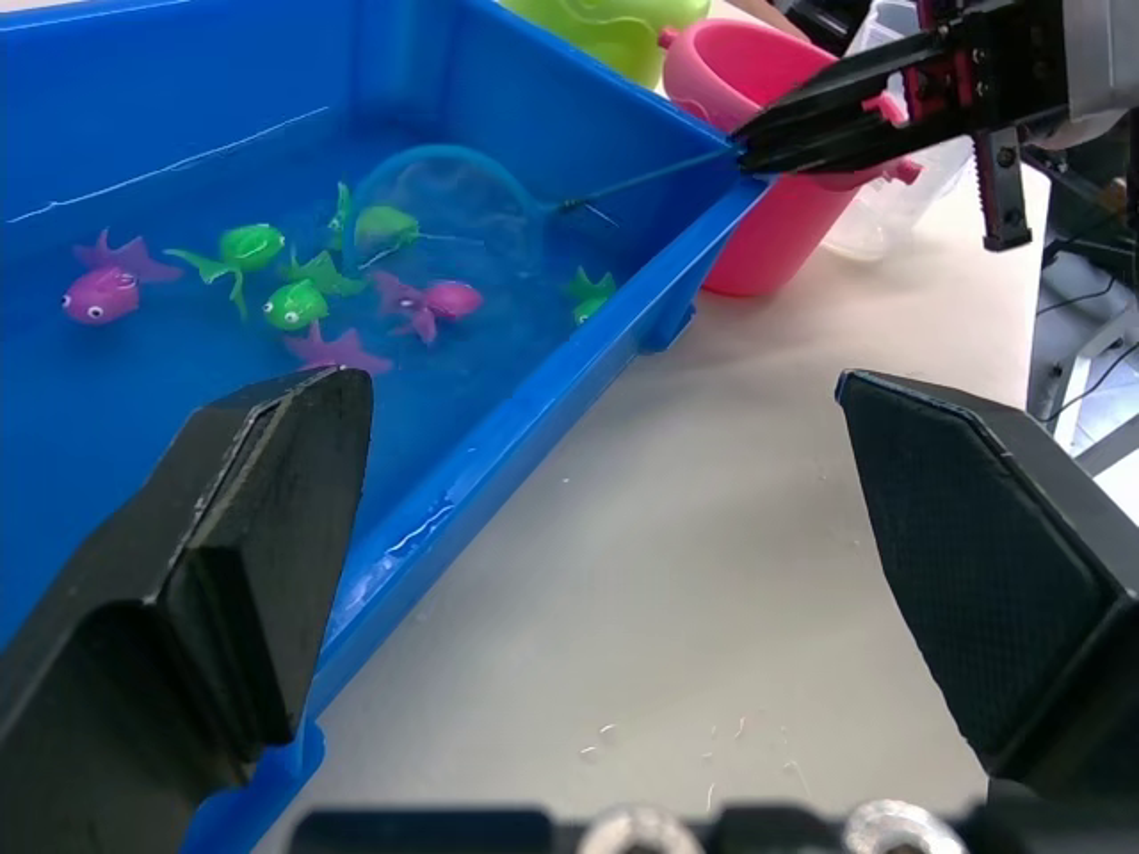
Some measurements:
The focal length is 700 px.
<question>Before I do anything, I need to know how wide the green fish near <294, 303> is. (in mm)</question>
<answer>18 millimetres</answer>
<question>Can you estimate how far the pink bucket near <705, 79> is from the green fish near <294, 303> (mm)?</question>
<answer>175 millimetres</answer>
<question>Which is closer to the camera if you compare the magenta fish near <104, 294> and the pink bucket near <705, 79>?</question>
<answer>the magenta fish</answer>
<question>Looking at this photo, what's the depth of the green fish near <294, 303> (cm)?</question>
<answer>22.3 centimetres</answer>
